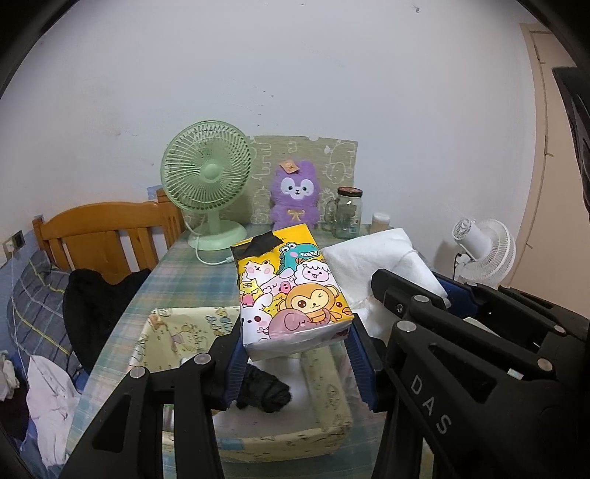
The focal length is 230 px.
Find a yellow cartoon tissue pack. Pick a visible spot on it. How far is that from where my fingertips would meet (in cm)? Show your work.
Where the fingertips would meet: at (297, 316), depth ≈ 13.1 cm
Yellow cartoon tissue pack: at (294, 308), depth ≈ 9.9 cm
Ahead = object depth - fingertip depth = 9.9 - 13.1 = -3.2 cm
Right of the fingertips ≈ -0.1 cm
Down from the fingertips ≈ -1.2 cm
Straight-line distance = √(ahead² + right² + down²) = √((-3.2)² + (-0.1)² + (-1.2)²) = 3.4 cm
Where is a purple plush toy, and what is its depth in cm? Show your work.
Location: (295, 192)
Edge pixels: (271, 194), (318, 194)
Apparent size = 318 - 271 = 47 px
Physical size ≈ 13.5 cm
Depth = focal length × physical size / apparent size = 230 × 13.5 / 47 = 66.1 cm
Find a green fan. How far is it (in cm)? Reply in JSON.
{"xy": [207, 160], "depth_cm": 42.6}
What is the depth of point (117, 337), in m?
0.282
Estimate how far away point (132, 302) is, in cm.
36.3
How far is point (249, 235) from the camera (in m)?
0.645
